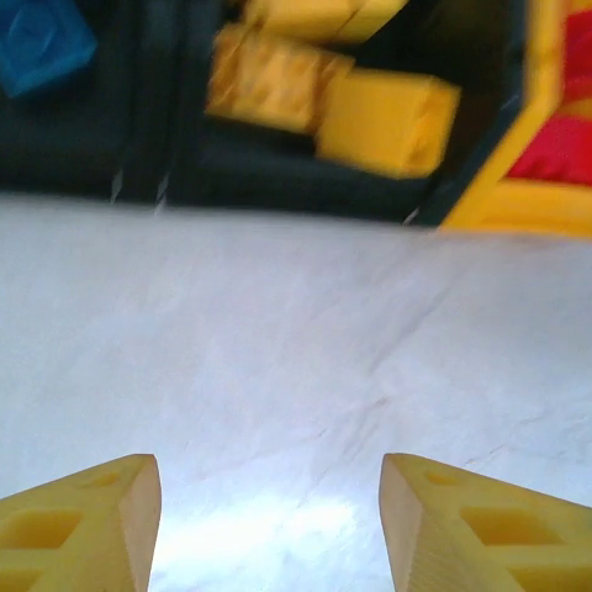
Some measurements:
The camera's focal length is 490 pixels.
Prompt: Which of these two is farther away from the gripper's fingertips: the yellow lego at pixel (x=389, y=120) or the yellow brick at pixel (x=299, y=19)?
Response: the yellow brick

Prompt: Is the hand placed to the right of the small red studded plastic brick at pixel (x=575, y=151)? Yes or no?
Response: no

Prompt: After a forward step of 0.4 m, would the gripper's fingertips sit beyond the small red studded plastic brick at pixel (x=575, y=151)? Yes or no?
Response: yes

Prompt: If the robot picked up the small red studded plastic brick at pixel (x=575, y=151), which way would it have to carry it in the image to reach the yellow brick at pixel (x=299, y=19), down or up?
Response: up

